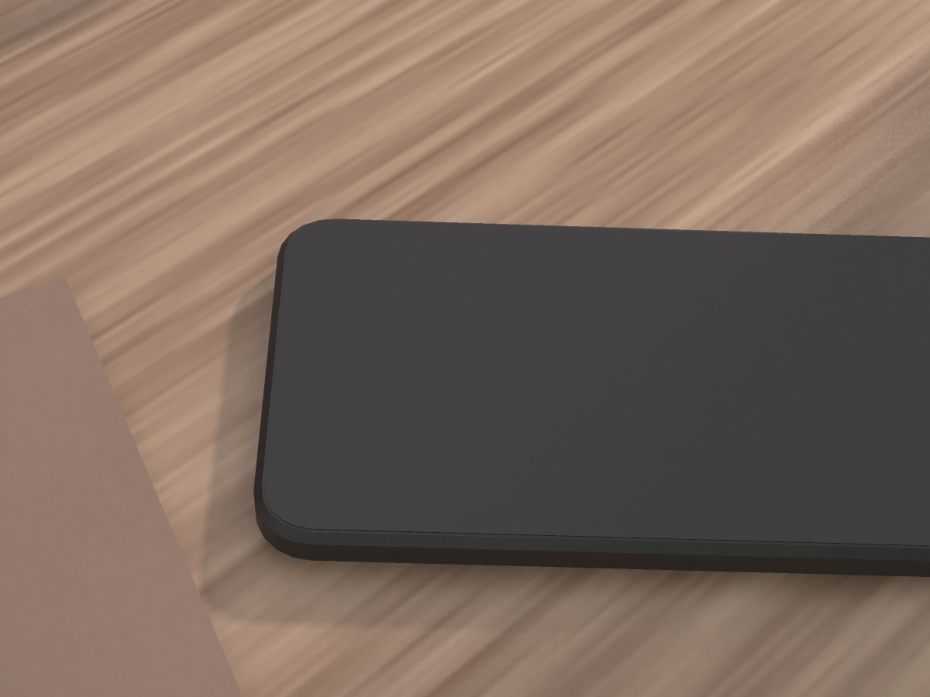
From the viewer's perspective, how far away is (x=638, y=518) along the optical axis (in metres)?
0.29

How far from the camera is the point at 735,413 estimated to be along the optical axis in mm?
306

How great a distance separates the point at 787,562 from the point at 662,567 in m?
0.02

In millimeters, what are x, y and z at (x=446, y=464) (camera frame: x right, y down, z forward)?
(-3, 20, 296)

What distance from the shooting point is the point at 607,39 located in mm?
380

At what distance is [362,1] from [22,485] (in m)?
0.14

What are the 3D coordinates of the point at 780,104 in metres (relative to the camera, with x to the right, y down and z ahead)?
(0.067, -0.052, 0.369)

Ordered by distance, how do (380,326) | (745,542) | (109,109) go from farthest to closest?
(109,109) > (380,326) > (745,542)

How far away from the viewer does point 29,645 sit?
0.28 meters

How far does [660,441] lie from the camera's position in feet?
0.99

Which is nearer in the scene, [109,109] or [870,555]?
[870,555]

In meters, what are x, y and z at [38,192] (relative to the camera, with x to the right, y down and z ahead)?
(-0.085, -0.031, 0.345)

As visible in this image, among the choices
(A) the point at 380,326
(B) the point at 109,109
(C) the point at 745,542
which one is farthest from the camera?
(B) the point at 109,109

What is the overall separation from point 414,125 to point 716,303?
0.08 m

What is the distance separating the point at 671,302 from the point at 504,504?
5.6cm

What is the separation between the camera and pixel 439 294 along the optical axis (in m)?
0.32

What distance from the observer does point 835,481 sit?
29.7 cm

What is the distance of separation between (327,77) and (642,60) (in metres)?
0.07

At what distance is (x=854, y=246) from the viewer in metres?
0.33

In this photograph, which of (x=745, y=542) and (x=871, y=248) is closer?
(x=745, y=542)

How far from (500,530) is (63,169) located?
0.411 ft

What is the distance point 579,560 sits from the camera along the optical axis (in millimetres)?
290

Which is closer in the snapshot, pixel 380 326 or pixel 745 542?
pixel 745 542
